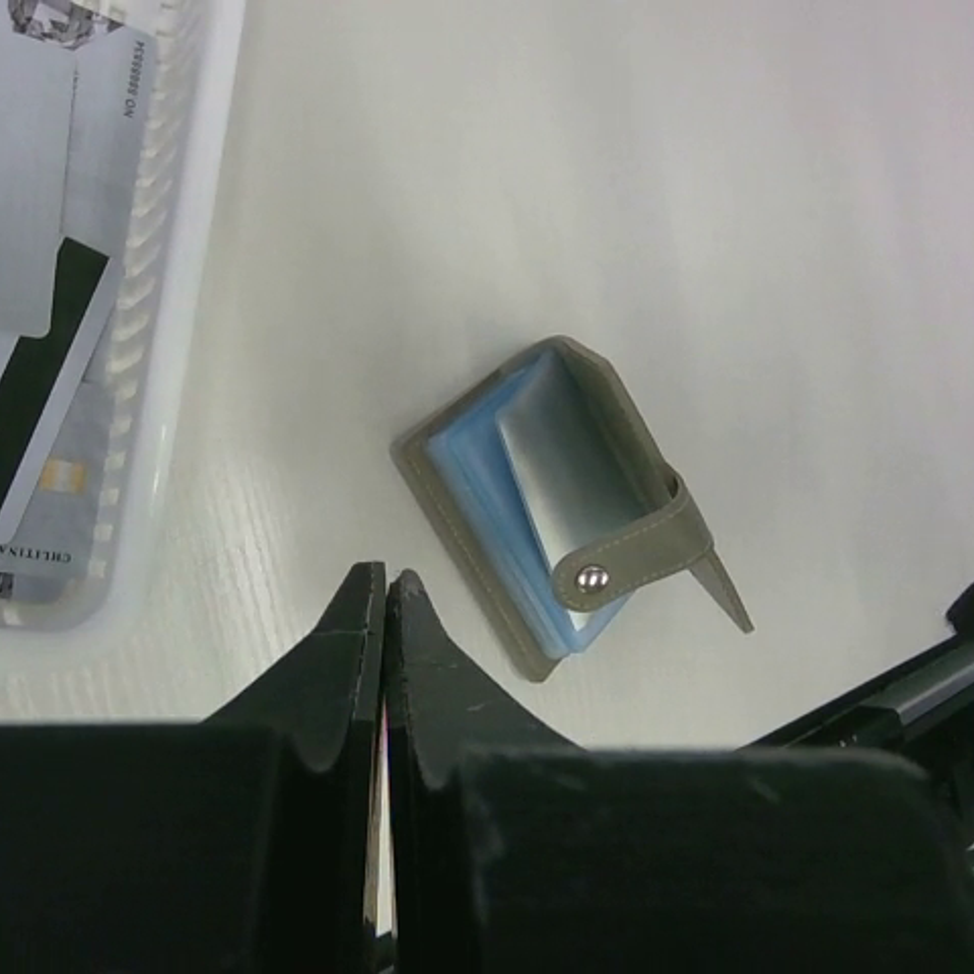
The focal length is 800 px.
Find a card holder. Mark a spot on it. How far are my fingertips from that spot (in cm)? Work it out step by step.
Where the fingertips would meet: pixel (382, 590), depth ≈ 14.9 cm
Card holder: pixel (540, 477), depth ≈ 27.4 cm
Ahead = object depth − fingertip depth = 27.4 − 14.9 = 12.5 cm
Right of the fingertips ≈ 5.5 cm
Down from the fingertips ≈ -2.3 cm
Distance = √(ahead² + right² + down²) = √(12.5² + 5.5² + (-2.3)²) = 13.8 cm
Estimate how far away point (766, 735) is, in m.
0.356
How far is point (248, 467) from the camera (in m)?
0.249
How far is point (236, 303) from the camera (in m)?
0.251
